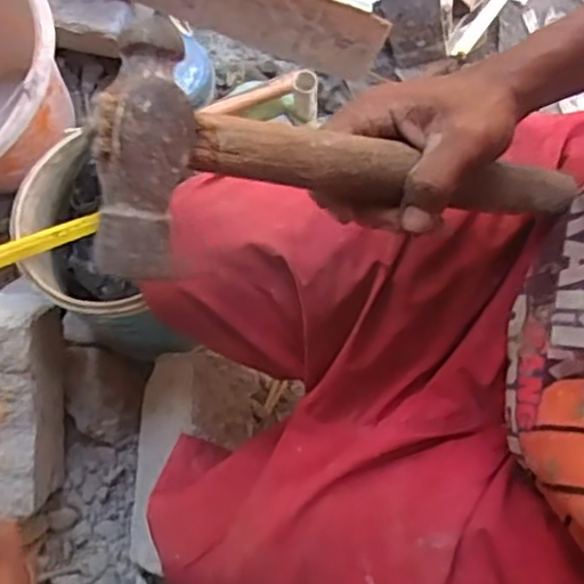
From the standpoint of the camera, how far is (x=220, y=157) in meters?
0.293

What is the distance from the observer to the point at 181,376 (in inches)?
26.76

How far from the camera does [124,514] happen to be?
76.9 centimetres

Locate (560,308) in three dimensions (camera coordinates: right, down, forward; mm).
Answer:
(159, 9, 435)

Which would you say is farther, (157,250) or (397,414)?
(397,414)

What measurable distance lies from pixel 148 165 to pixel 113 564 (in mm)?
589

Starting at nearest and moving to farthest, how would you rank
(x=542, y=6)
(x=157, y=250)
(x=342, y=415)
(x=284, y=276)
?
1. (x=157, y=250)
2. (x=284, y=276)
3. (x=342, y=415)
4. (x=542, y=6)

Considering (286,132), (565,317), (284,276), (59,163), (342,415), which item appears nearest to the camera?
(286,132)

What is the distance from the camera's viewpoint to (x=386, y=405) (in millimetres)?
531

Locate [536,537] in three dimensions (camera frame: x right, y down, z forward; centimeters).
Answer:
(15.2, 15.1, 47.3)

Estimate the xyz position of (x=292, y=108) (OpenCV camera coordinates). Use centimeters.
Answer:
(0.1, -20.4, 79.1)

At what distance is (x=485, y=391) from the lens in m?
0.518

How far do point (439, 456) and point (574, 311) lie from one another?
0.156 metres

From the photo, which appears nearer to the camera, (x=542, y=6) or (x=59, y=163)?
(x=59, y=163)

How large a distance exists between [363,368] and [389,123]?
202 mm

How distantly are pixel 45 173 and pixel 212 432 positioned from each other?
280mm

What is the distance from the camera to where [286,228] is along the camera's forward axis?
1.568ft

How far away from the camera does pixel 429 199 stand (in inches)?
13.98

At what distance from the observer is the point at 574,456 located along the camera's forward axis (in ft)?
1.200

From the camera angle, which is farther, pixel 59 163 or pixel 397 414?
pixel 59 163

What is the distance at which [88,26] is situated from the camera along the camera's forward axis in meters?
0.797

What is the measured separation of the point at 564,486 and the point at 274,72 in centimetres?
63.6

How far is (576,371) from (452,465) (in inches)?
5.70
